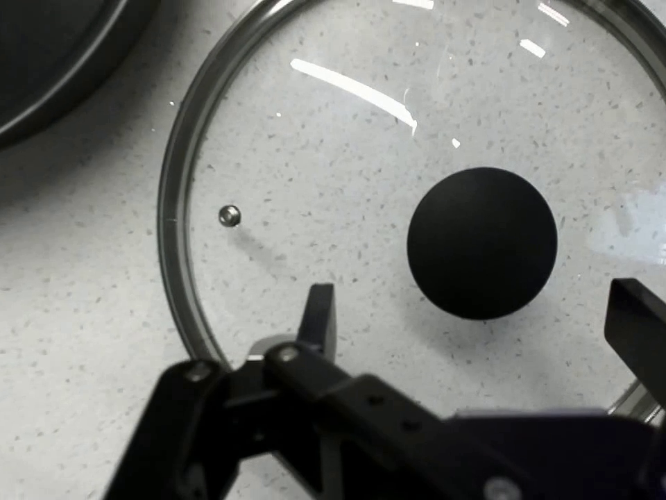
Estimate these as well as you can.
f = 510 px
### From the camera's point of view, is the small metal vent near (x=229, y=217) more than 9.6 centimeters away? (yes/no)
yes

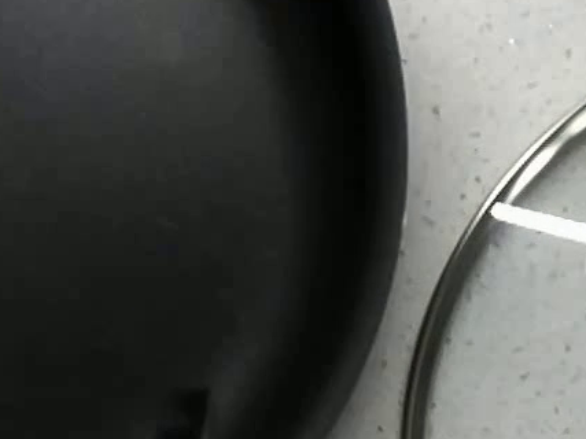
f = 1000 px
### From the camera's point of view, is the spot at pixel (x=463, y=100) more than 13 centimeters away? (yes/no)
yes

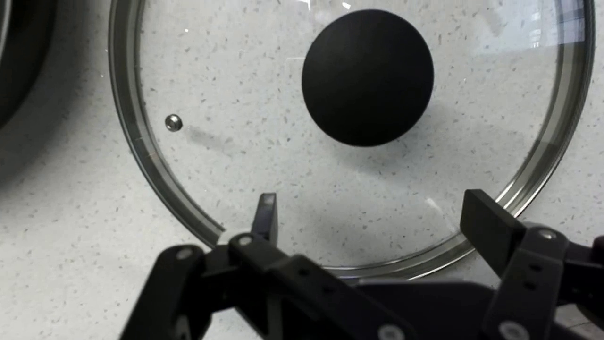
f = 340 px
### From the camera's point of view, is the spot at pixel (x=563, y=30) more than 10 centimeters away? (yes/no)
yes

